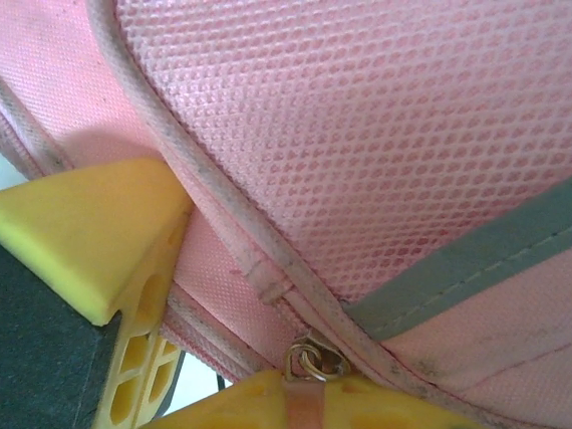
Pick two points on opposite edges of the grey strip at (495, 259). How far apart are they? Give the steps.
True size ~ 1.0 cm
Edges: (479, 228), (506, 279)
Apparent size = sqrt((506 - 479)**2 + (279 - 228)**2) = 58 px
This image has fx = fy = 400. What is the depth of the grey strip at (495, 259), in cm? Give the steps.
Depth = focal length * true size / apparent size = 400 * 1.0 / 58 = 6.9 cm
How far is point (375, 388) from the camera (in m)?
0.078
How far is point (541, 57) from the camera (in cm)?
6.0
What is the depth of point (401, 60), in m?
0.065
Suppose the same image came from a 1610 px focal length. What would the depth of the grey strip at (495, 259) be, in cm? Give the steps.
Depth = focal length * true size / apparent size = 1610 * 1.0 / 58 = 27.8 cm
